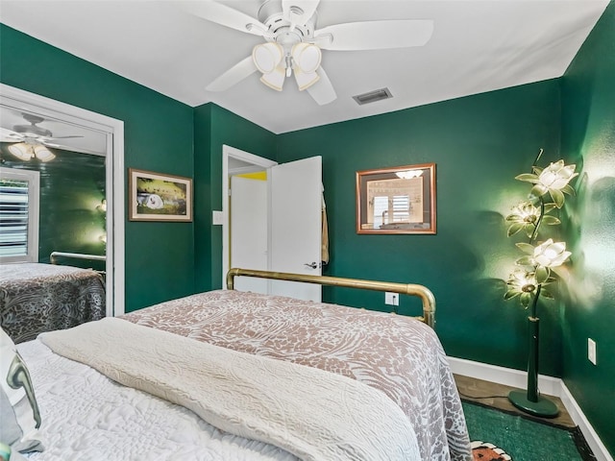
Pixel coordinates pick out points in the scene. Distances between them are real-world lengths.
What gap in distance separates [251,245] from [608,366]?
350 cm

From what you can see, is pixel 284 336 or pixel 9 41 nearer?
pixel 284 336

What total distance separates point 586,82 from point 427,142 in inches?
43.5

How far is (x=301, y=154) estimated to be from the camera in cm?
336

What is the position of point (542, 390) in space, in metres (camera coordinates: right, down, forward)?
(1.85, 1.26, 2.23)

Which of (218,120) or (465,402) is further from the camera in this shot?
(218,120)

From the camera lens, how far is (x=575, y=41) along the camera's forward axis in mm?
1738

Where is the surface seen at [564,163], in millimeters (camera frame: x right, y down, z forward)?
(1866, -485, 2053)

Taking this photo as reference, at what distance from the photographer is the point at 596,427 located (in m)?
1.60

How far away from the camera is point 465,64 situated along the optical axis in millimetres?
2012

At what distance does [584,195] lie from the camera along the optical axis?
1.71 m

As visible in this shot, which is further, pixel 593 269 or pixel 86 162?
pixel 86 162

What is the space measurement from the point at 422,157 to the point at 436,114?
40 centimetres

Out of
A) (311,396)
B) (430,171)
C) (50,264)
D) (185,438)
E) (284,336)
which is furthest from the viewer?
(430,171)

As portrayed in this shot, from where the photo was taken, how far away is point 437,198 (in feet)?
8.59

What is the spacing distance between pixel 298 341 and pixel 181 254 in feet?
6.22

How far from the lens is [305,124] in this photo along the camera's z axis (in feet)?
10.5

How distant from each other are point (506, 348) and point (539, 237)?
95 centimetres

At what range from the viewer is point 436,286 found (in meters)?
2.61

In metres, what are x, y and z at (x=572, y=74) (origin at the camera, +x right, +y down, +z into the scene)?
(1.81, -1.07, 1.94)

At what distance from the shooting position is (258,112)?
9.38 feet

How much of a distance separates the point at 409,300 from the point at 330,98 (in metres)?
1.94

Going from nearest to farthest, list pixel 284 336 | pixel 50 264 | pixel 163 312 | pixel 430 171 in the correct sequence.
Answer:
1. pixel 284 336
2. pixel 163 312
3. pixel 50 264
4. pixel 430 171
